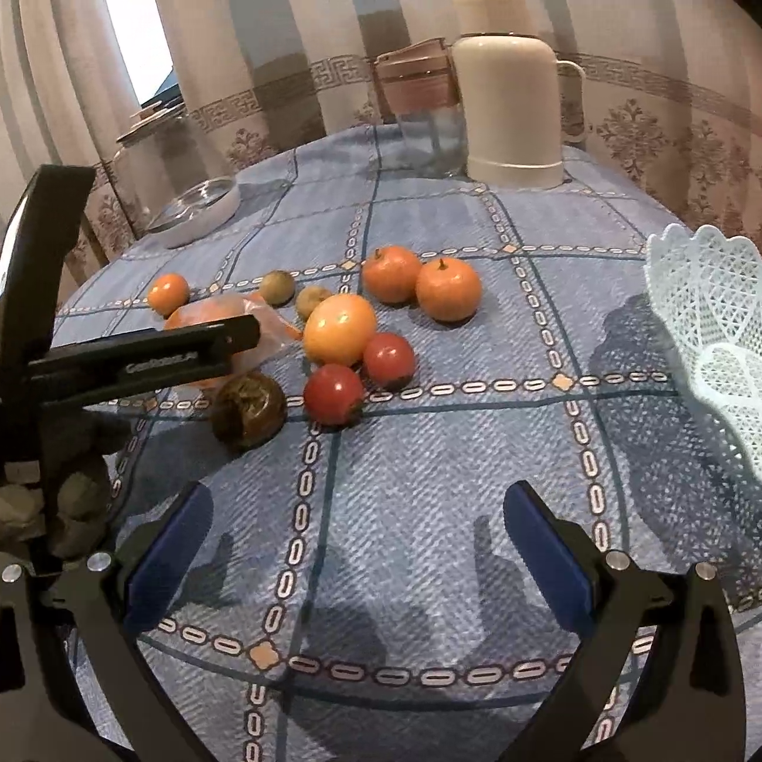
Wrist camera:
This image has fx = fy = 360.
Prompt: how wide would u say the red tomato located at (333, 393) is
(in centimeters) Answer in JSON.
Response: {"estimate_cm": 2.9}

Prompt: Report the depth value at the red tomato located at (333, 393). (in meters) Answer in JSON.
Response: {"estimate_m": 0.167}

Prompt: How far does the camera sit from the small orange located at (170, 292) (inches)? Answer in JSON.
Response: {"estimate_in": 11.4}

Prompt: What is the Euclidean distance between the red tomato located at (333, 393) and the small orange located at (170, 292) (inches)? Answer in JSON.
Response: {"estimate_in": 8.5}

